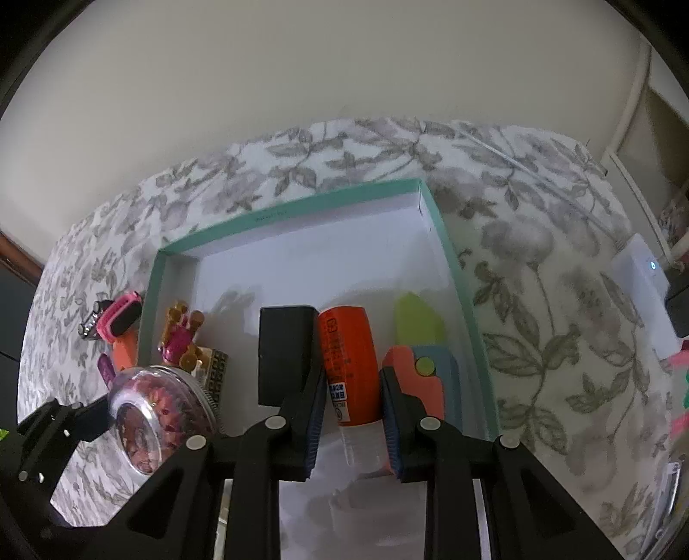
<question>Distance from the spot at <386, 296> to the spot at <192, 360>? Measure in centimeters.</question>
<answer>Approximately 13.1 centimeters.</answer>
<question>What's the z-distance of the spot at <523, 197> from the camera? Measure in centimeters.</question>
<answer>It's about 18.5 centimeters away.</answer>
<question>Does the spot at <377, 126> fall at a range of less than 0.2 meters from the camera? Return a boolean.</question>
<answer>False</answer>
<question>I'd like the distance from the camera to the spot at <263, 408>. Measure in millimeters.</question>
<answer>I'd say 153 millimeters.</answer>
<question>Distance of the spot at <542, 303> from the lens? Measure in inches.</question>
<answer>Estimated at 5.9 inches.</answer>
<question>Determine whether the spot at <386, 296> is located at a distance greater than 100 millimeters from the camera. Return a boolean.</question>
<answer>True</answer>
